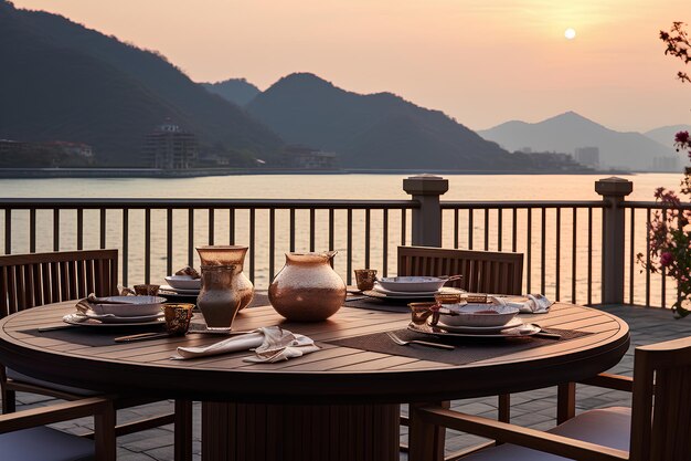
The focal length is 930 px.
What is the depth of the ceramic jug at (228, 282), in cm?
230.3
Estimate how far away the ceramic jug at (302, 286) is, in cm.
251.6
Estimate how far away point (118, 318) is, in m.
2.396
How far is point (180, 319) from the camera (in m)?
2.273
